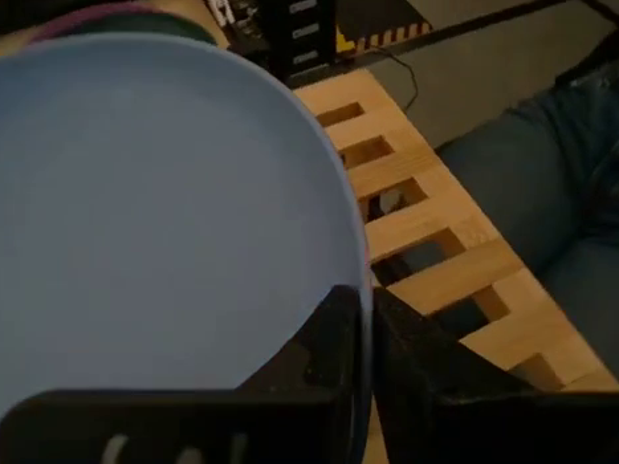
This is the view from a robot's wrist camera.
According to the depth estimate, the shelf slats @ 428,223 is one hundred sixty-eight millimetres from the camera.
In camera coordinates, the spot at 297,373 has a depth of sixty-three millimetres.
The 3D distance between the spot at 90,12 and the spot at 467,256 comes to four hundred eighty-five millimetres.
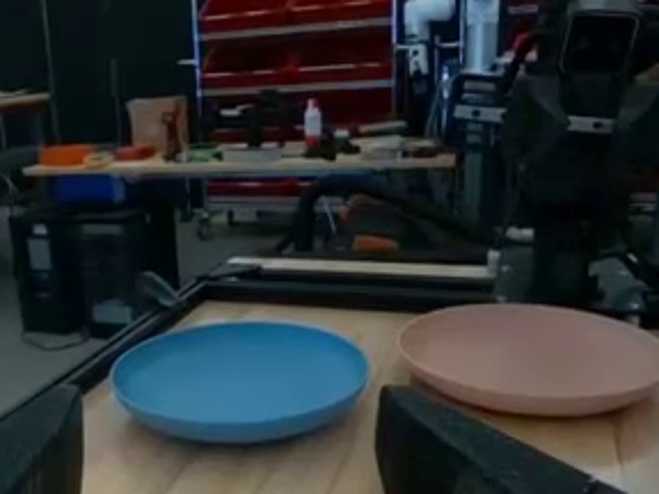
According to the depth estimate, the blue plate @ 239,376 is six hundred twelve millimetres from the camera.
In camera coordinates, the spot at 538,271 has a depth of seven hundred fifty-five millimetres.
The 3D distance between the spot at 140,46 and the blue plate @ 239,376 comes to three thousand six hundred forty-eight millimetres.
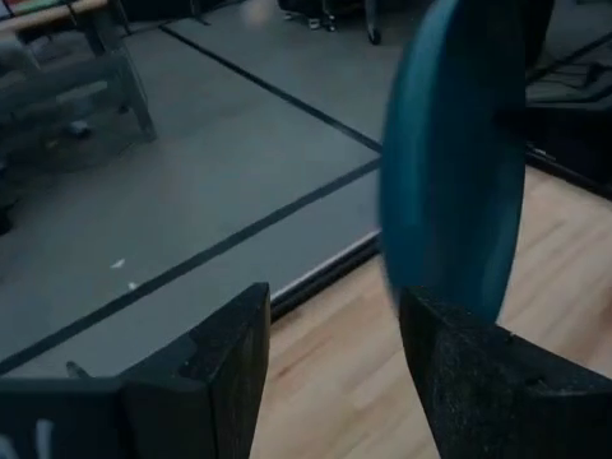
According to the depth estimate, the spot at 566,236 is five hundred ninety-nine millimetres from the camera.
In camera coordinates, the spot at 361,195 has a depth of two thousand one hundred thirty-five millimetres.
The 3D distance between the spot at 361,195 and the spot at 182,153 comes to one thousand one hundred eighty millimetres.
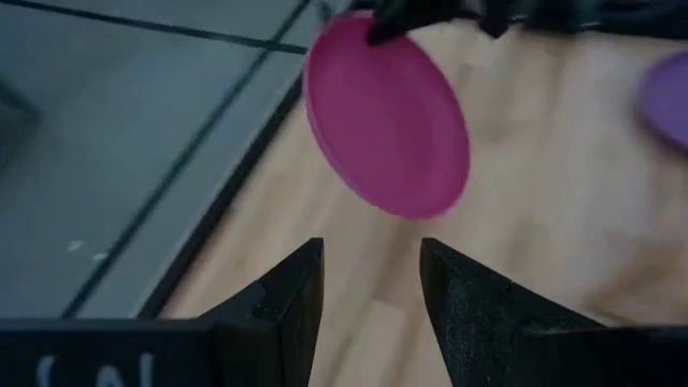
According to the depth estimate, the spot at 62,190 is one thousand eight hundred thirty-nine millimetres from the camera.
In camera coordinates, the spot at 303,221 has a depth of four hundred ninety-one millimetres.
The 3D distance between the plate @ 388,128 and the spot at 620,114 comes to three hundred eighty-six millimetres.
